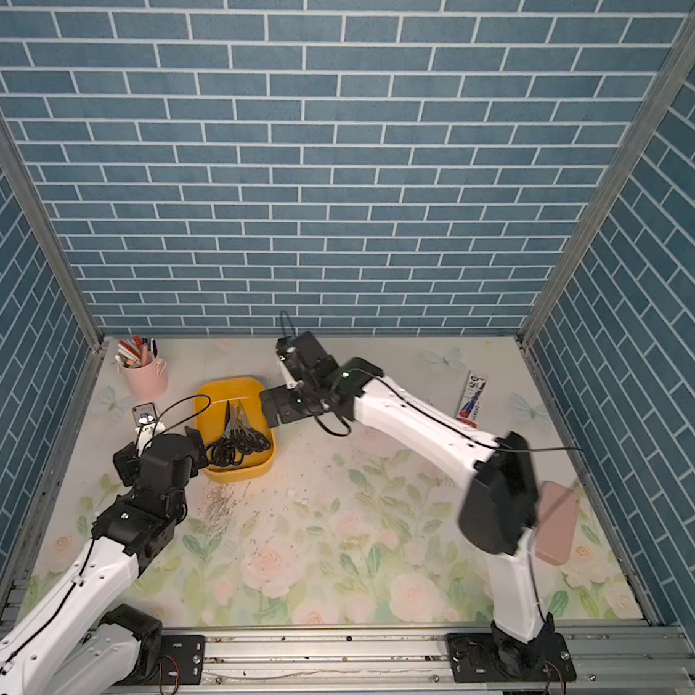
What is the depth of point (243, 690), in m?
0.729
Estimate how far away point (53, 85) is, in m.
0.798
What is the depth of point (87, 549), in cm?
53.2
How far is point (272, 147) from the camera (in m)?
0.884
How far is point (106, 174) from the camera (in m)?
0.924
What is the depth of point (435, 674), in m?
0.740
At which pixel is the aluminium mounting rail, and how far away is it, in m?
(632, 656), 0.776 m
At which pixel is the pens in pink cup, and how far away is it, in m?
(137, 352), 1.062 m
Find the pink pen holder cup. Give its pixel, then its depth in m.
(149, 381), 1.071 m
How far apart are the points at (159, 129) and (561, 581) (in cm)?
113.3
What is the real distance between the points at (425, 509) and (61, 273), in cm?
97.8
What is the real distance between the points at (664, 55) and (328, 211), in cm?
62.7
